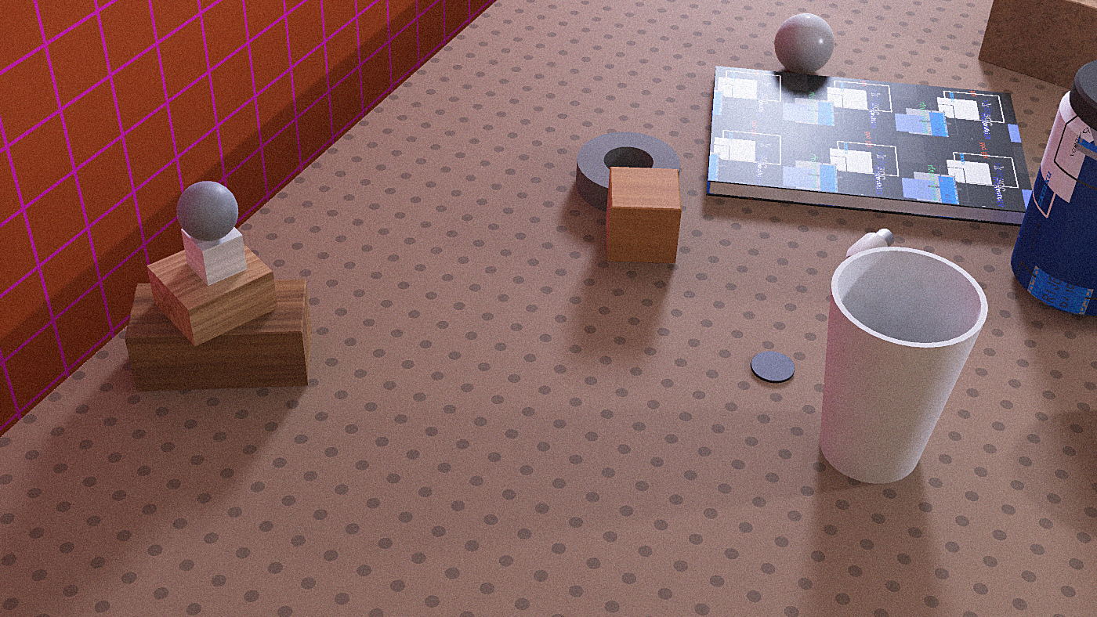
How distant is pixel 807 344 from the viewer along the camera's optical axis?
80.6 centimetres

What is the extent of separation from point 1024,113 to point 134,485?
2.152ft

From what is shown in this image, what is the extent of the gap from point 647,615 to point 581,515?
67mm

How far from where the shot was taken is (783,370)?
786mm

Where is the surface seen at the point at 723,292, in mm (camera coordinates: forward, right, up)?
(838, 104, 10)

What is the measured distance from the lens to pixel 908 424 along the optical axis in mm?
692

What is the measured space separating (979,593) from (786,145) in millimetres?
361

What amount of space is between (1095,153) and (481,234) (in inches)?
14.06

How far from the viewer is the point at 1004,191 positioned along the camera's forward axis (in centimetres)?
90.4

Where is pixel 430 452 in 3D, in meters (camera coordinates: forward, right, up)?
(0.734, -0.061, -0.075)

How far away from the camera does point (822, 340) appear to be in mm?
809

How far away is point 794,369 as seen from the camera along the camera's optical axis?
0.79 m

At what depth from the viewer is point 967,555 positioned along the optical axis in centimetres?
69.3

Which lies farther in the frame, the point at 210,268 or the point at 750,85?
the point at 750,85

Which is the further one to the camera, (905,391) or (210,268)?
(210,268)

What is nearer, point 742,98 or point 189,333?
point 189,333

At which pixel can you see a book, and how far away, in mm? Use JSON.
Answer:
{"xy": [867, 146], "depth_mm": 937}

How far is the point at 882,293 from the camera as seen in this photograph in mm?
717

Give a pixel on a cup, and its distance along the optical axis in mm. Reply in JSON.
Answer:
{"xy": [887, 373], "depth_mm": 666}
